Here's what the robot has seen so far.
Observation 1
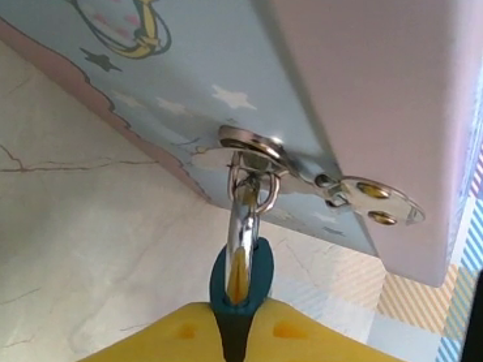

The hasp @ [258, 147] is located 0.036 meters from the end effector's fingertips.
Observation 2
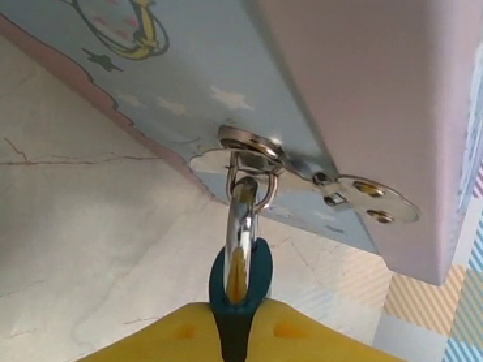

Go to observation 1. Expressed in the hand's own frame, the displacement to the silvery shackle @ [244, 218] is 0.002 meters to the right, 0.023 meters up and 0.003 meters forward.
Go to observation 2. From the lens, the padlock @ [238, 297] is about 0.087 meters away.
